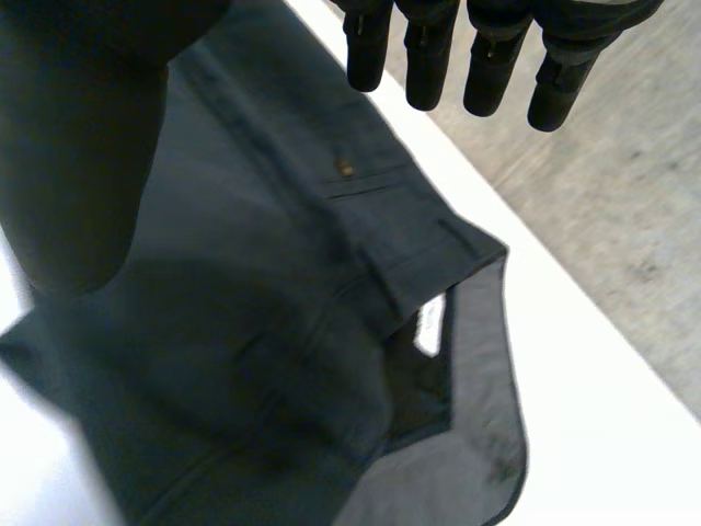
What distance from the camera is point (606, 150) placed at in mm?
525

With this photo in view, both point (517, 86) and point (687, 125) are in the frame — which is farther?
point (517, 86)

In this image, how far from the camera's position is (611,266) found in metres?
0.537

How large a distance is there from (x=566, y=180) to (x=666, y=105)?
129 mm

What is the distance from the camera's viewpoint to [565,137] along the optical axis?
0.559 meters

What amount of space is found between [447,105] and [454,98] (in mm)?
15

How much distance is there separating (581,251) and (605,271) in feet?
0.123

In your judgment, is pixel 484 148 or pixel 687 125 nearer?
pixel 687 125

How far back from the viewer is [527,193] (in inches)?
23.75

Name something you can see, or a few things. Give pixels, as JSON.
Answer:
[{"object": "cloth", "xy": [251, 329]}, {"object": "small button", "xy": [345, 169]}, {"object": "white label", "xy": [431, 324]}]

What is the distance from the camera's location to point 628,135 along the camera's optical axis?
50.6 centimetres

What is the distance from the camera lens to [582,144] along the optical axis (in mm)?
545

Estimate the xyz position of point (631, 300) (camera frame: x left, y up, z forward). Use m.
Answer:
(-0.350, -0.051, 0.526)

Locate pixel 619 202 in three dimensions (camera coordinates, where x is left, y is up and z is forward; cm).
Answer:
(-33.2, 7.0, 52.2)

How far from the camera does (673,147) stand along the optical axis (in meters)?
0.475

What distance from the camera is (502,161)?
2.057 feet

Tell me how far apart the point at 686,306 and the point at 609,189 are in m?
0.159
